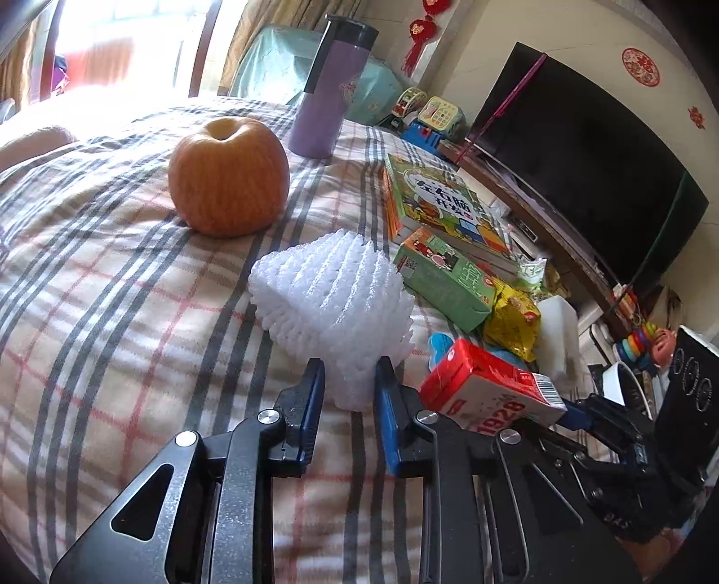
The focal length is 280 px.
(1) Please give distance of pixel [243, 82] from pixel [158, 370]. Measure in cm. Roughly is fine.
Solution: 210
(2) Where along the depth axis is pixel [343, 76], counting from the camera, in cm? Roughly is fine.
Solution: 25
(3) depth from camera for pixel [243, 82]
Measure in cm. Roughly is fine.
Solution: 141
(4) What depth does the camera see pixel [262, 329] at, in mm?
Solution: 145
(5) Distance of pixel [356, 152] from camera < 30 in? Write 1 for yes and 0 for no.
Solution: 1
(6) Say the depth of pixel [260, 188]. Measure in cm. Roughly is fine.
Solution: 17
